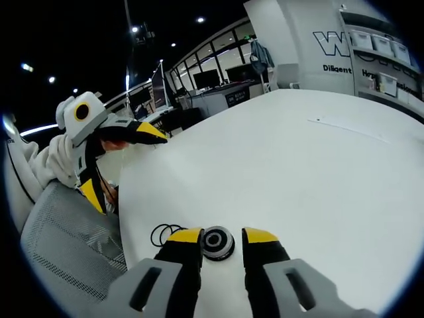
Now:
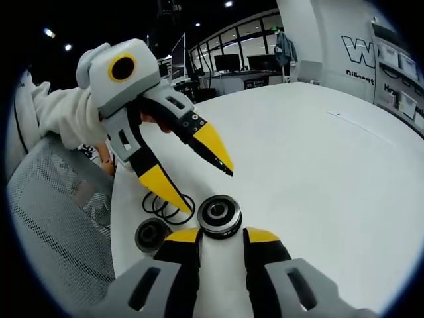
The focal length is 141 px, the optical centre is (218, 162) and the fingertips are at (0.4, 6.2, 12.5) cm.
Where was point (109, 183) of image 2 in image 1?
[115, 221]
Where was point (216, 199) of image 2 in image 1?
[211, 230]
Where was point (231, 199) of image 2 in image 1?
[224, 229]
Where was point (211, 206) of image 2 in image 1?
[208, 236]
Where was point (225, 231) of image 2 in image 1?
[221, 254]
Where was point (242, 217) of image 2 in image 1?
[235, 238]
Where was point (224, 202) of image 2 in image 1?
[219, 232]
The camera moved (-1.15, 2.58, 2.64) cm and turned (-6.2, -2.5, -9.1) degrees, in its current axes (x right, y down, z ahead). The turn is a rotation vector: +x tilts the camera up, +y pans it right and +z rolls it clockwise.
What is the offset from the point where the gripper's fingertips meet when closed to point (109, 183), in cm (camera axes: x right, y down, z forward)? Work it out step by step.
Match in image 1: (115, 221)
Lens distortion: too large to triangulate
Estimated depth ~ 23.8 cm
Right of the camera ~ -23.8 cm
Down from the camera ~ 4.5 cm
From the fingertips = (right, down, depth) - fingertips = (-23.8, 4.5, 23.8) - (0.4, 6.2, 12.5) = (-24.2, -1.7, 11.3) cm
Between the fingers? no
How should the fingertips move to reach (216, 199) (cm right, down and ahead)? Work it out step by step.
Match in image 1: (211, 230)
Lens distortion: too large to triangulate
Estimated depth ~ 13.7 cm
Right of the camera = (x - centre x) * depth / focal length = (216 - 218) * 13.7 / 141 = -0.2 cm
Down from the camera = (y - centre y) * depth / focal length = (199 - 162) * 13.7 / 141 = 3.6 cm
From the fingertips = (right, down, depth) - fingertips = (-0.2, 3.6, 13.7) - (0.4, 6.2, 12.5) = (-0.6, -2.6, 1.2) cm
Between the fingers? no
